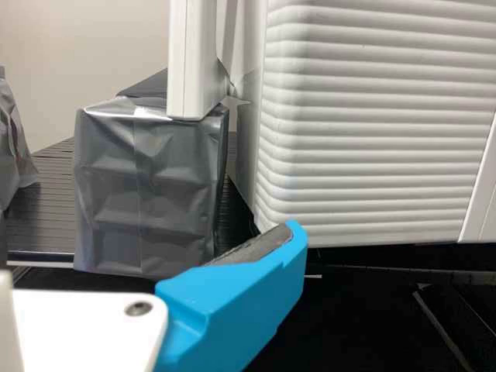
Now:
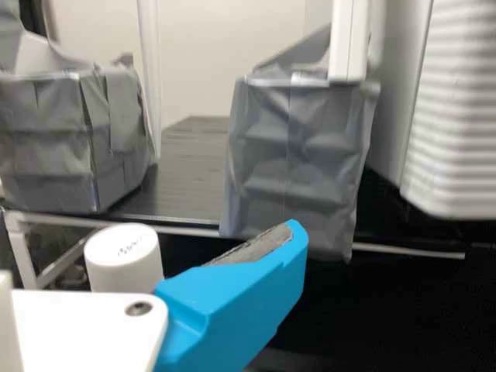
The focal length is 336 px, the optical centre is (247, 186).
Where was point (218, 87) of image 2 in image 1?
hidden
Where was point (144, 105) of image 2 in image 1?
[12, 122]
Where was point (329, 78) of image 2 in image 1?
[168, 114]
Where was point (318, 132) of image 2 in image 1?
[166, 165]
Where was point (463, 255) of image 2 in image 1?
[320, 276]
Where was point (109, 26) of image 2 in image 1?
[8, 26]
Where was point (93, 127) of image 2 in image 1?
out of view
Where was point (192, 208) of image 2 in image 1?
[59, 238]
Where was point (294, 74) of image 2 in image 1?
[138, 106]
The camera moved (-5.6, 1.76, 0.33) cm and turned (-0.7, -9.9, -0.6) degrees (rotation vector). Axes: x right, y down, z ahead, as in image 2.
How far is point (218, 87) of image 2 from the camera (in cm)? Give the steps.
Same point in image 1: hidden, so can't triangulate
Estimated depth ≈ 81.3 cm
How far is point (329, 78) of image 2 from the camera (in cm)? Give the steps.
Same point in image 1: (168, 114)
Lens distortion: small
Without the rotation = (168, 114) rotated by (0.7, 9.9, 0.6) degrees = (228, 111)
Disparity in x = 228 - 329 = -101 px
Pixels from centre = 228 - 247 = -19 px
Depth = (focal length * move right - pixels from centre * move ahead) / disparity = (336 * (-5.6) - (-19) * 0.33) / (-101) = (-1881.6 - (-6.27)) / (-101) = -1875.33 / (-101) = 18.6 cm
